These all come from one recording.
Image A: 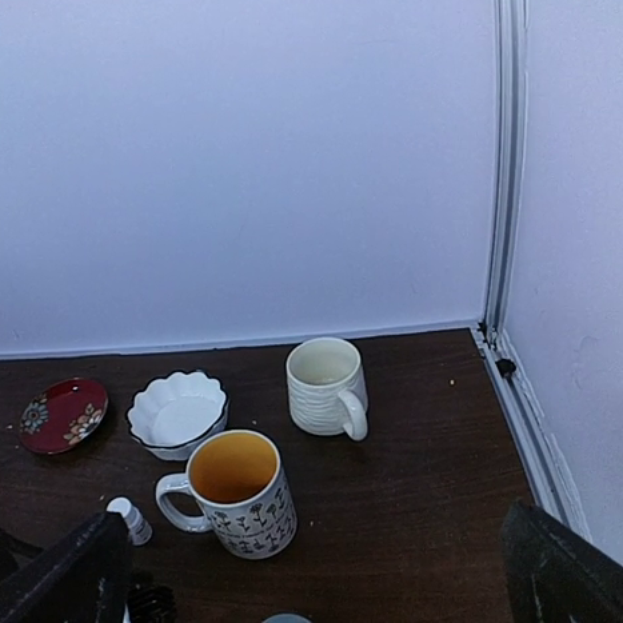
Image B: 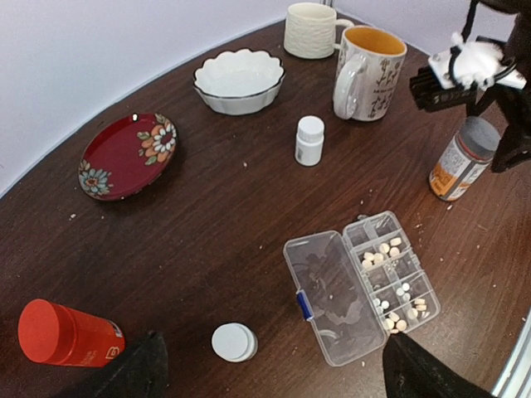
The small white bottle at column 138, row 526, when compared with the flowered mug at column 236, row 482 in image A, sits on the left.
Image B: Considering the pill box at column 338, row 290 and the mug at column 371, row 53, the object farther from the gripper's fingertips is the mug.
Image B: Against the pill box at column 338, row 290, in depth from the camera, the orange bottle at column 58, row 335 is closer.
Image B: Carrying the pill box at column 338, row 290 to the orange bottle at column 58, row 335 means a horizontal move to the left in the frame.
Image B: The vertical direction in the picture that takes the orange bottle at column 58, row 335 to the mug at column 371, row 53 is up.
